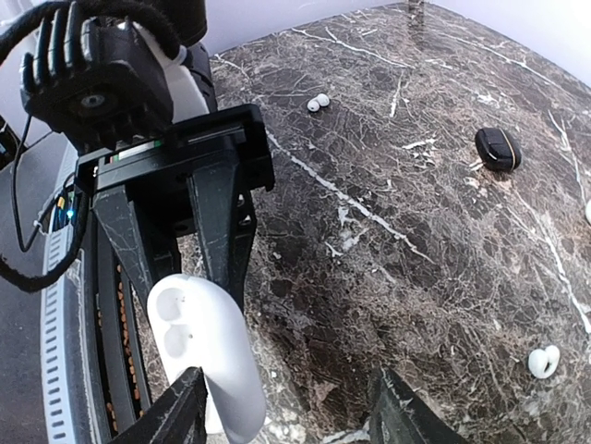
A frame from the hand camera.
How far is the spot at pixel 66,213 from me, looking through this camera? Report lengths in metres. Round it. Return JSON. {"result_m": 0.35}
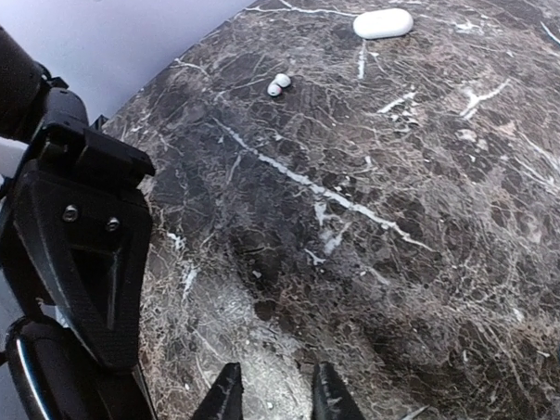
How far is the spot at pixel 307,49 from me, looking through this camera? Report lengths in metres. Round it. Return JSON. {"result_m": 0.35}
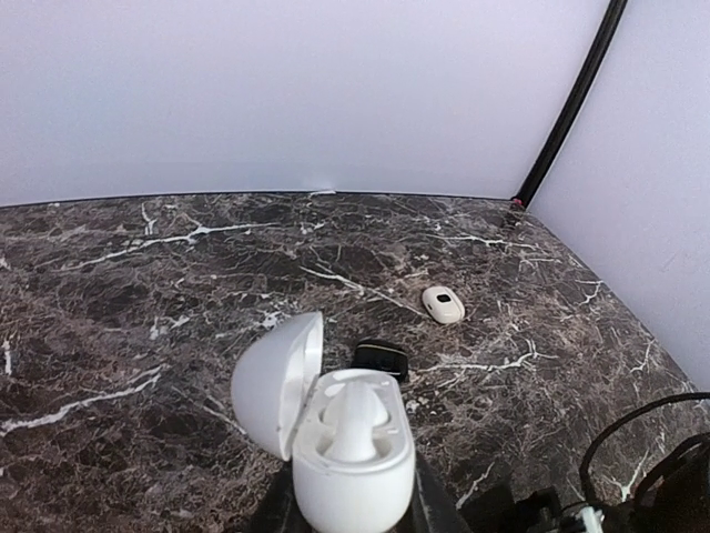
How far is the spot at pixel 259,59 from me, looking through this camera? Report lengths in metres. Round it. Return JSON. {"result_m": 0.45}
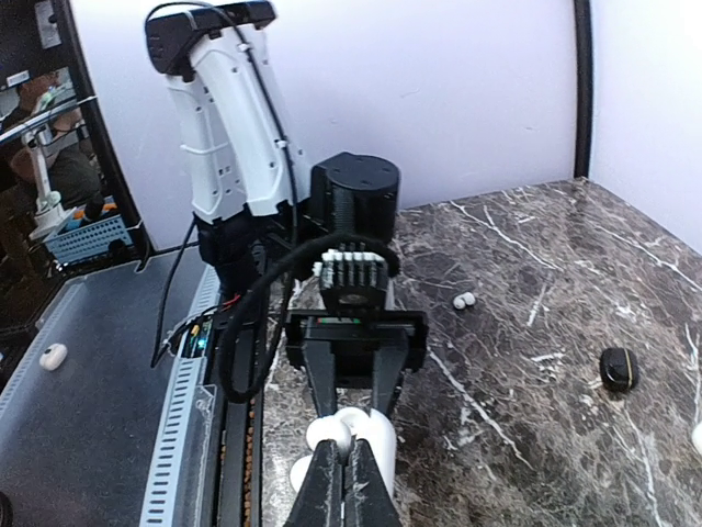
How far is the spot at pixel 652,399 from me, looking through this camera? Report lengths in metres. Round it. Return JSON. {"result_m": 0.28}
